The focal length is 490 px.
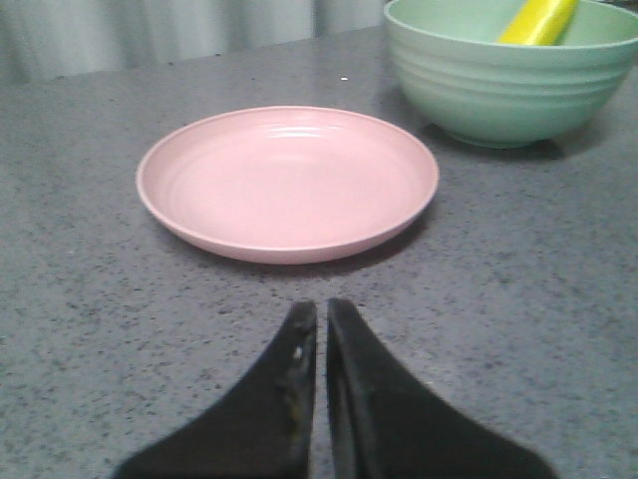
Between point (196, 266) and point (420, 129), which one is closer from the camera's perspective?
point (196, 266)

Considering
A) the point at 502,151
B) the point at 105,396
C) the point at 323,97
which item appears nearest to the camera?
the point at 105,396

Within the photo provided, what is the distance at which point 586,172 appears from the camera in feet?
1.217

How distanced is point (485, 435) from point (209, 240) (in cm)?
20.9

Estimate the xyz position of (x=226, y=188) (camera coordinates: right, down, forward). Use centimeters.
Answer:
(-6.5, -2.2, 34.6)

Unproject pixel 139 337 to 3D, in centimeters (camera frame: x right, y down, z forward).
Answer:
(-8.7, 5.7, 23.7)

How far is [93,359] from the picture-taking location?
226mm

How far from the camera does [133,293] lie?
0.861 ft

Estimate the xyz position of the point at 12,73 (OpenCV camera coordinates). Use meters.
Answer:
(-0.337, -0.160, 0.544)

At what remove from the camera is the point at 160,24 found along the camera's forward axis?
0.602 metres

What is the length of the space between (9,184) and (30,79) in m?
0.263

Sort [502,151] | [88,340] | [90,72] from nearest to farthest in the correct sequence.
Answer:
[88,340], [502,151], [90,72]

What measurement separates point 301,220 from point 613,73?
0.752ft

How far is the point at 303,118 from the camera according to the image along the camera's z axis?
1.337 feet

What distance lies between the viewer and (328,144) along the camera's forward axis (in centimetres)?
39.6

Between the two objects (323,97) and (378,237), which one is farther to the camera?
(323,97)

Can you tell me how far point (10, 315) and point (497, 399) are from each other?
23.6 centimetres

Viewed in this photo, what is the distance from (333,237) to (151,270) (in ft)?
0.353

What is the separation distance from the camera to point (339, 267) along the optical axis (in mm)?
279

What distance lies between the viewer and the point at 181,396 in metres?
0.210

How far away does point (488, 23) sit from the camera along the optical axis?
18.59 inches

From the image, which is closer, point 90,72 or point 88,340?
point 88,340

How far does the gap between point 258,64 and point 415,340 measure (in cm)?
44.5
